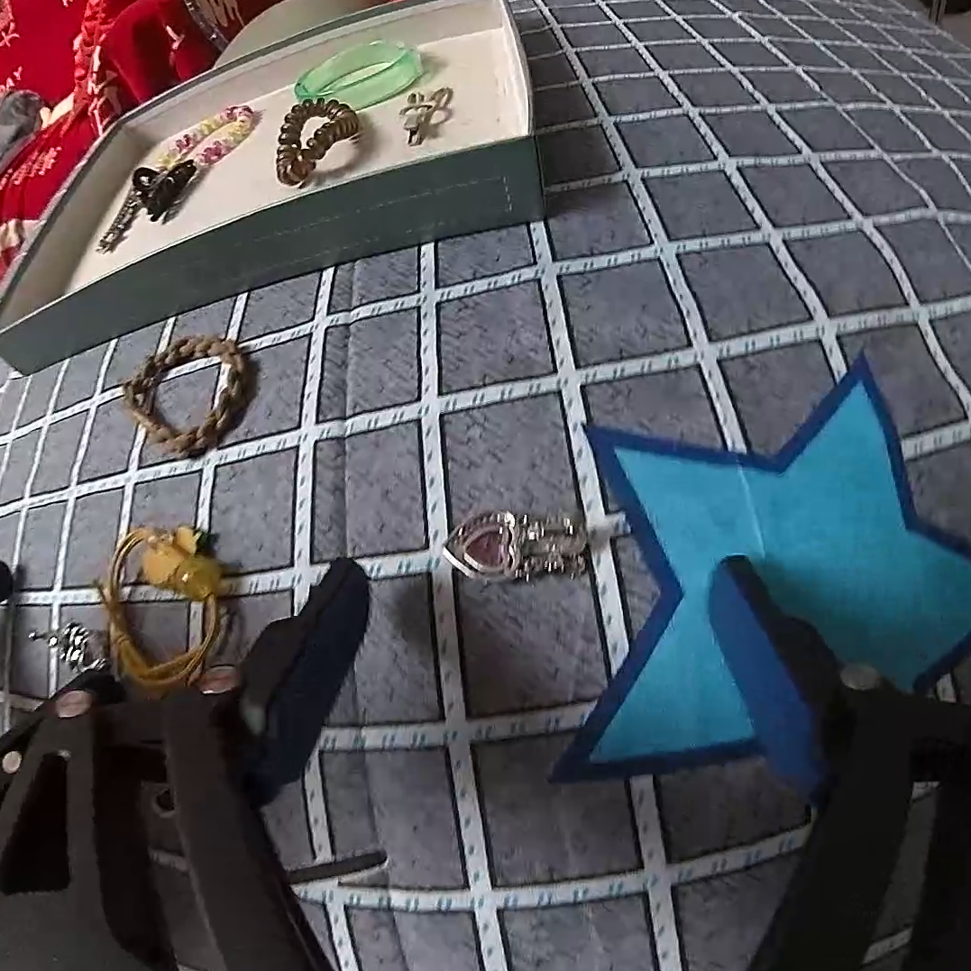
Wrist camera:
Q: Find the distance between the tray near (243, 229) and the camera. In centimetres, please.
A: The depth is 16.5cm.
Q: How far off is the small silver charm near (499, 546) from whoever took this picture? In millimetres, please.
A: 133mm.
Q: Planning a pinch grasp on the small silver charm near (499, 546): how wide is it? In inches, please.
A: Something like 0.6in.
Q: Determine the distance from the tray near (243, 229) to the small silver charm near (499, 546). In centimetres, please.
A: Straight line: 13.8cm.
